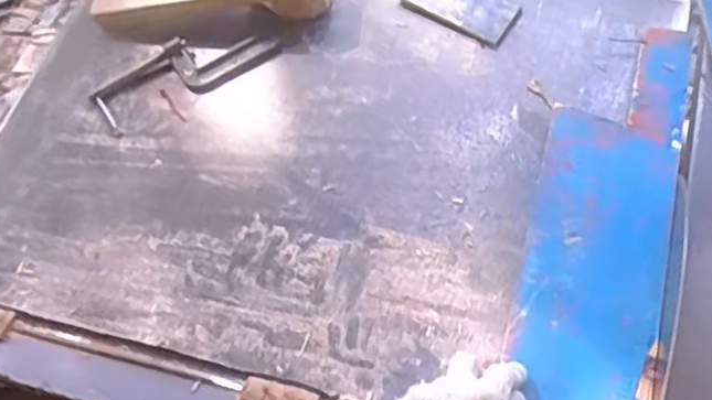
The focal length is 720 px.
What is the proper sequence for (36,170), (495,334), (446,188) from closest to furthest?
(495,334) → (446,188) → (36,170)

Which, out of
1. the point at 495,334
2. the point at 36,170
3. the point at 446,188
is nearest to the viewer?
the point at 495,334

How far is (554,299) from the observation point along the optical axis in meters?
0.616

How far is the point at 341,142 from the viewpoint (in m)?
0.745

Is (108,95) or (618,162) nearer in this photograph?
(618,162)

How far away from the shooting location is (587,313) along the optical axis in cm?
60.6

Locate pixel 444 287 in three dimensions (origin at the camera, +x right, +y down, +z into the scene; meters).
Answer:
(0.084, 0.080, 0.659)

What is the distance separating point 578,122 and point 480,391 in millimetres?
309

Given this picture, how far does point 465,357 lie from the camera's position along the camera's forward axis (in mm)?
568

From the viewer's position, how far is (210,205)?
74.3 cm

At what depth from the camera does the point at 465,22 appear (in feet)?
2.518

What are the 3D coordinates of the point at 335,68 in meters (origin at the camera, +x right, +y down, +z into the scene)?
(-0.020, -0.145, 0.788)

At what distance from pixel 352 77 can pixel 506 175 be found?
0.205 meters

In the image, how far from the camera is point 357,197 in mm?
715

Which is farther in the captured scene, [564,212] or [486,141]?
[486,141]

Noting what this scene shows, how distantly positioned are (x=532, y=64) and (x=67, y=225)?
1.662 ft

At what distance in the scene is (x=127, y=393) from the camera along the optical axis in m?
0.613

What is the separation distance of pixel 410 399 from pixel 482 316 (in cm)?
13.0

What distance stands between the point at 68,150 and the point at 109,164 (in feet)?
0.172

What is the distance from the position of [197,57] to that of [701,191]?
555mm

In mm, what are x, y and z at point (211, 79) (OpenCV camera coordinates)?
(-157, -135, 811)

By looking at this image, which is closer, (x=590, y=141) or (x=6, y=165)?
(x=590, y=141)

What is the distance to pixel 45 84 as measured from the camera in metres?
0.845
